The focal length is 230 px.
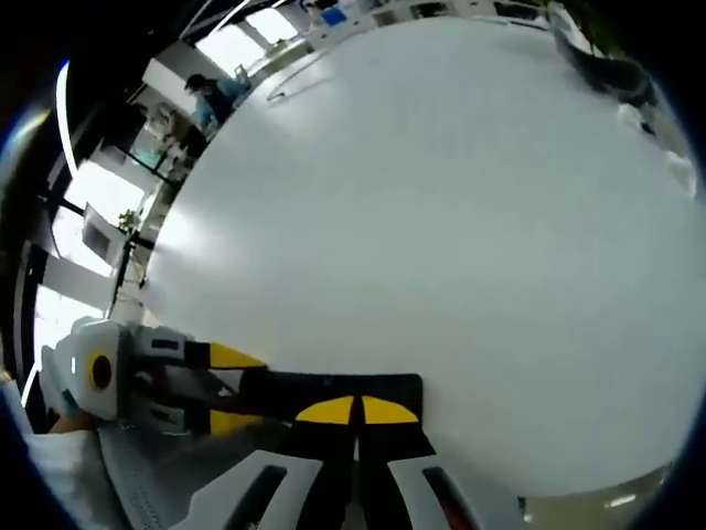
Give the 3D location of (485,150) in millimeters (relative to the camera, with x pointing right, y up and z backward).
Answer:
(109, 112, -150)

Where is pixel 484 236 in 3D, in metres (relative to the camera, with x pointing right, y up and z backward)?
(0.085, 0.031, -0.134)

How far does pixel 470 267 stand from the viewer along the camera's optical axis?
13.4cm

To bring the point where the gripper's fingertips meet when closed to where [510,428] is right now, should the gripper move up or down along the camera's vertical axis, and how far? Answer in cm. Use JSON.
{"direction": "down", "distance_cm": 2.7}

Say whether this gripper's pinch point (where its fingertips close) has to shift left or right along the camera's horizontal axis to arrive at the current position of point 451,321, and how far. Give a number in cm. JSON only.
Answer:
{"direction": "right", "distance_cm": 4.6}

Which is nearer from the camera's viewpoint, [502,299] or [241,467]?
[241,467]

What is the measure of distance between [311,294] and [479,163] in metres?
0.17

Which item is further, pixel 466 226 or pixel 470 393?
pixel 466 226

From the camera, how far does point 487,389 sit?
0.352 ft

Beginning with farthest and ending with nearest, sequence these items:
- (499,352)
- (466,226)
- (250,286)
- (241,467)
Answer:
(250,286) → (466,226) → (499,352) → (241,467)

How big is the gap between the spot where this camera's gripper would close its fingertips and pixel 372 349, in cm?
2.4

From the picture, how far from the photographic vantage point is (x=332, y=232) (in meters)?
0.20

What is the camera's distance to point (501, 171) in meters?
0.14

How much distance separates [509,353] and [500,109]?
9.07 inches

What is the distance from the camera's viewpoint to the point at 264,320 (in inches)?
7.94

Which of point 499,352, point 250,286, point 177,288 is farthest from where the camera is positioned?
point 177,288

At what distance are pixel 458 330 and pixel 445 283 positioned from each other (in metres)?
0.03

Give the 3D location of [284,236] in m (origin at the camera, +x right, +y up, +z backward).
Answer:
(-0.072, 0.047, -0.224)

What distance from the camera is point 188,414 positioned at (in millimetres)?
115

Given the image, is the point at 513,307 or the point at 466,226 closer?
the point at 513,307

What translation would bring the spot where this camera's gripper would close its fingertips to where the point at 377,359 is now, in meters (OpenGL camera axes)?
(0.003, 0.007, -0.016)

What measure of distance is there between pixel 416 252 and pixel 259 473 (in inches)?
5.85

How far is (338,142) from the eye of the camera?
0.784 ft

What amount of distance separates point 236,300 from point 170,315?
241mm

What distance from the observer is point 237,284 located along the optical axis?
239mm

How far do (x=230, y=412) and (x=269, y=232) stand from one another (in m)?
0.18

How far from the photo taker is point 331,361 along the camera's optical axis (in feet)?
0.52
